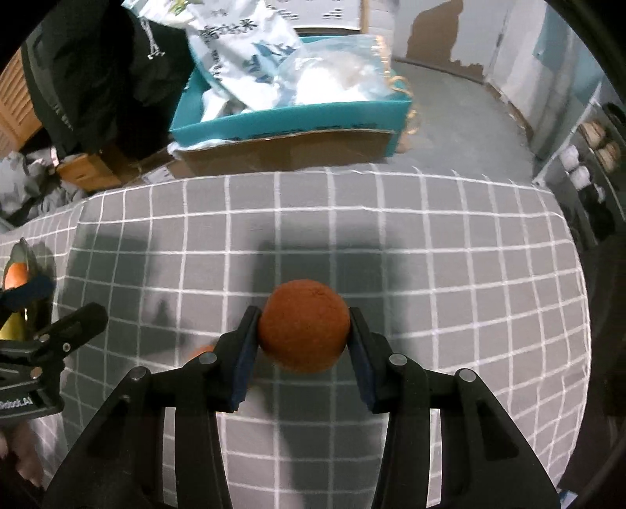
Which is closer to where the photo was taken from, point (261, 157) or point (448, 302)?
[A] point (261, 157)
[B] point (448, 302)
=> [B] point (448, 302)
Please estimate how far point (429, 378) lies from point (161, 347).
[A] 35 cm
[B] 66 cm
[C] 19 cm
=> [C] 19 cm
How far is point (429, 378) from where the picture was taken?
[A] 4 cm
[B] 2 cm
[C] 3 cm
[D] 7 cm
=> [D] 7 cm
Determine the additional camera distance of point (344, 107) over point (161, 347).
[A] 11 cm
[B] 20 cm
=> [A] 11 cm
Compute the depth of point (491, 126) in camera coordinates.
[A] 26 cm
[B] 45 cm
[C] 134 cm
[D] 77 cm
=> [D] 77 cm
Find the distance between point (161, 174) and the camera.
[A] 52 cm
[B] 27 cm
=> [A] 52 cm
